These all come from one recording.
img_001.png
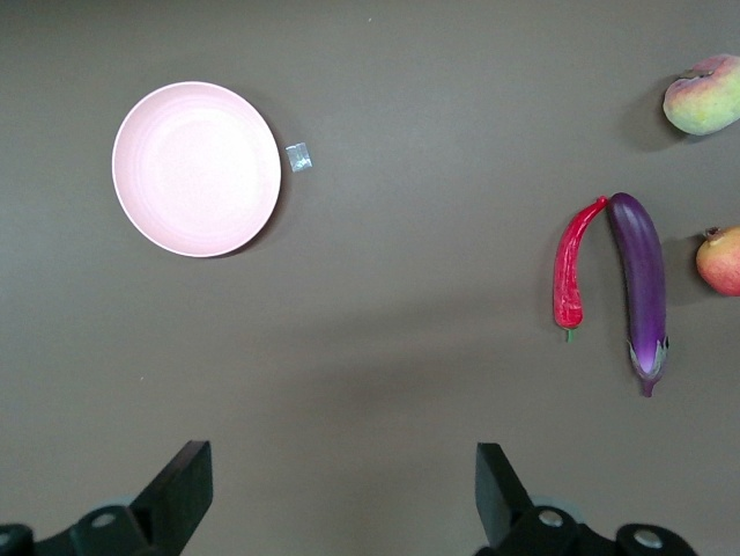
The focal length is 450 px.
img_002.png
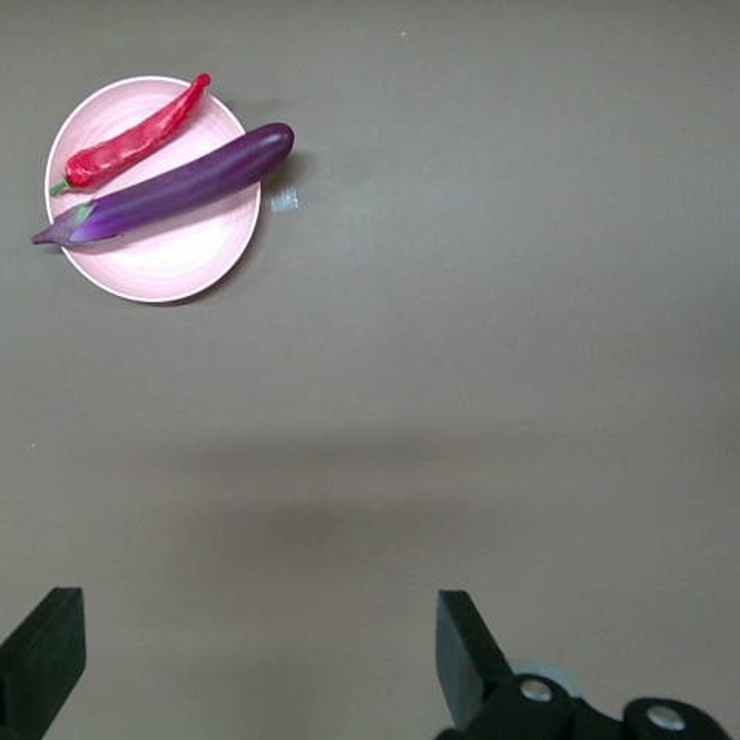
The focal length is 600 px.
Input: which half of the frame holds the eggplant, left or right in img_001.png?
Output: Right
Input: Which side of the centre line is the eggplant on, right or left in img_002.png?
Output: Left
